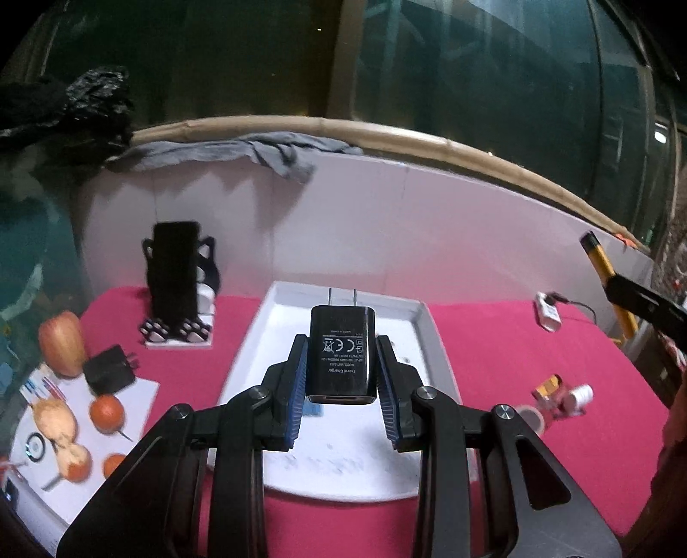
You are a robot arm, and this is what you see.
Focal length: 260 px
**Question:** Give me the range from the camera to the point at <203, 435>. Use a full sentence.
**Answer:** The point at <203, 435> appears at a camera distance of 2.4 inches.

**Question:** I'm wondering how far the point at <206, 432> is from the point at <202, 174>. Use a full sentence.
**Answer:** Measured point to point, the point at <202, 174> and the point at <206, 432> are 14.6 inches apart.

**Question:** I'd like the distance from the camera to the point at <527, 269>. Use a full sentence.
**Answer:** The camera sees the point at <527, 269> at a depth of 20.3 inches.

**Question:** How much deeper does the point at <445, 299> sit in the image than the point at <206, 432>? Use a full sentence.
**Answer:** With the point at <206, 432> set to zero depth, the point at <445, 299> sits at 17.6 inches.

